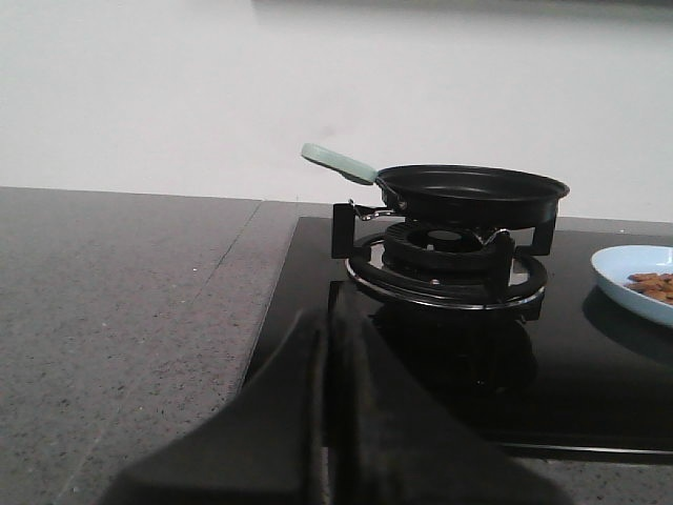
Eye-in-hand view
[request] As seen in the photo, which lies farther from the camera: point 268,396 or point 603,210?
[reply] Point 603,210
[request] As seen in the photo, which lies farther from the camera: point 172,408 or point 462,461?
[reply] Point 172,408
[request] As seen in the photo, which lies farther from the camera: point 4,19 or point 84,405?
[reply] Point 4,19
[request] Depth to point 405,139, please. I need it in centimeters.
[reply] 72.2 centimeters
[request] Give the 3D distance separating point 405,139 and point 268,396. I need it in centimeters.
[reply] 66.9 centimeters
[request] How far is point 4,19 away from point 603,210 in centimeters?
[reply] 86.1 centimeters
